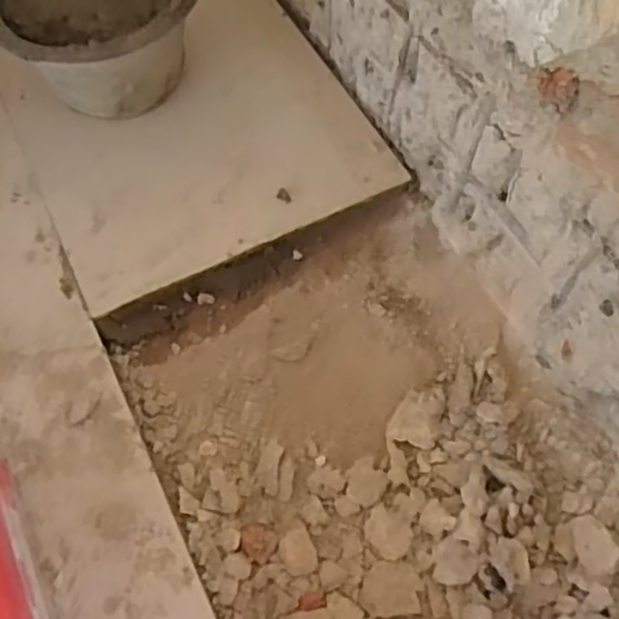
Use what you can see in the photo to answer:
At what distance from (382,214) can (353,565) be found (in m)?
0.406

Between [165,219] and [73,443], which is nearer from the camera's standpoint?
[73,443]

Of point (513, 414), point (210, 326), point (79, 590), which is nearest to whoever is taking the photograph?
point (79, 590)

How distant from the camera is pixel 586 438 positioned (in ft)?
2.318

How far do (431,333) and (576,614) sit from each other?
0.306 metres

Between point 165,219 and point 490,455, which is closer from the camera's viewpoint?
point 490,455

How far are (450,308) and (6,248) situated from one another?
1.676 feet

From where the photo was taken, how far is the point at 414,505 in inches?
27.84

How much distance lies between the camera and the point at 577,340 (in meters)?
0.692

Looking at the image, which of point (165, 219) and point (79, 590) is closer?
point (79, 590)

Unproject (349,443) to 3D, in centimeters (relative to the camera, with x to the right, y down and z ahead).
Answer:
(4.2, 13.8, 75.3)

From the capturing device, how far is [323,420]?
76.4 centimetres

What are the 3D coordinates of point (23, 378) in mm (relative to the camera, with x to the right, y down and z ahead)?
(-292, 70, 752)

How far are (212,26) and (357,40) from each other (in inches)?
10.54

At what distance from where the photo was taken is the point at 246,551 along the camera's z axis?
0.699 metres

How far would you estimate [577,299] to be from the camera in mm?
673

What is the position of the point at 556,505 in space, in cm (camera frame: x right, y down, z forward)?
(23.8, 18.8, 69.2)

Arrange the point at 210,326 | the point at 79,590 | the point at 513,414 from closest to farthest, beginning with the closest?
1. the point at 79,590
2. the point at 513,414
3. the point at 210,326

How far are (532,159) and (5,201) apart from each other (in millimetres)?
610

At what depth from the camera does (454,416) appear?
2.443 feet

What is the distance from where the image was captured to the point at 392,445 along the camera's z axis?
74.0cm

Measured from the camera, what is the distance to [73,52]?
74.1 centimetres

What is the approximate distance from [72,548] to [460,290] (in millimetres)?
479
